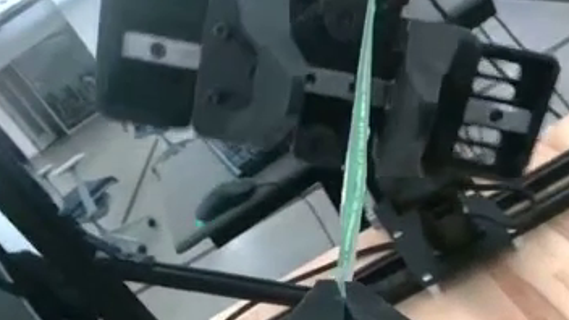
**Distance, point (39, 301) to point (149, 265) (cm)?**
approx. 97 centimeters

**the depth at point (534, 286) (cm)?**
approx. 51 centimeters

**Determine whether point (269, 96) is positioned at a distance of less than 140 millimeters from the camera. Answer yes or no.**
no

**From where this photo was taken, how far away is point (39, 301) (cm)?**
approx. 134 centimeters

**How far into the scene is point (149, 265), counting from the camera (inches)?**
approx. 22 inches

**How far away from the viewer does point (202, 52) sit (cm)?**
approx. 20 centimeters

